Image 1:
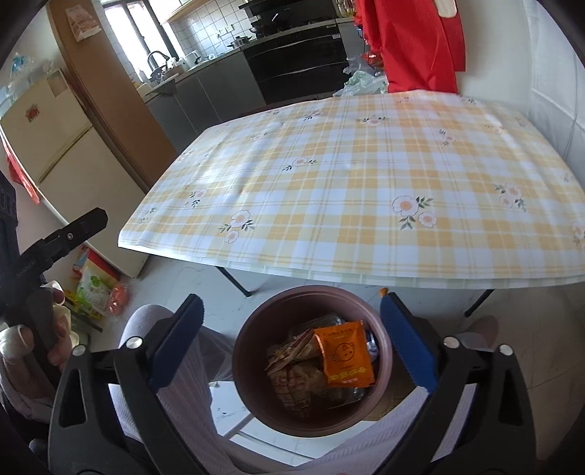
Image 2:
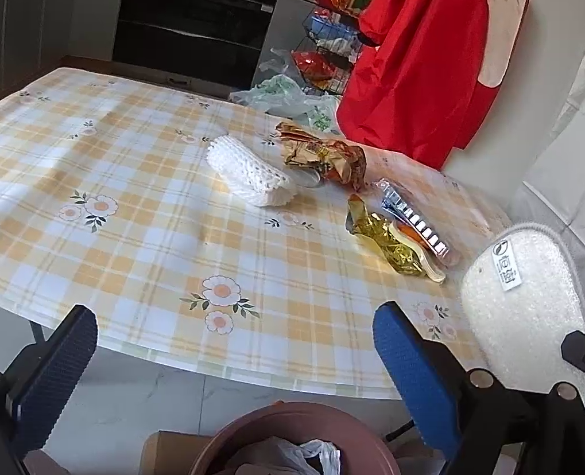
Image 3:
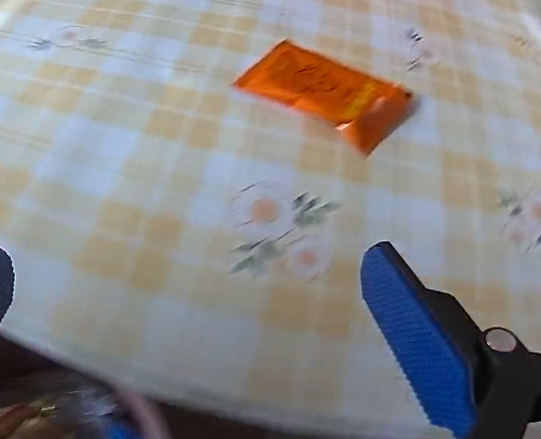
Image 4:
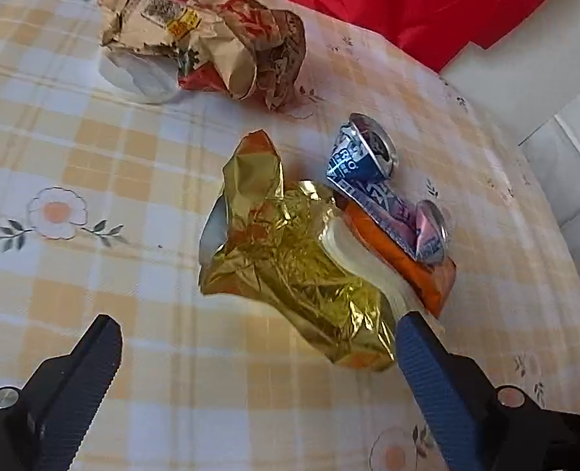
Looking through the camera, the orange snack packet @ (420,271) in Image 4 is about 10in away.
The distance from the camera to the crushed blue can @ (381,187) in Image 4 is 11in.
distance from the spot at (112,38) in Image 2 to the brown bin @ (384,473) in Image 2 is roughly 92in
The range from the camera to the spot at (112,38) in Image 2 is 66in.
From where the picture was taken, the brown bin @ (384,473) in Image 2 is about 14in away.
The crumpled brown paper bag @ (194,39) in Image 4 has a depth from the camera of 8in.
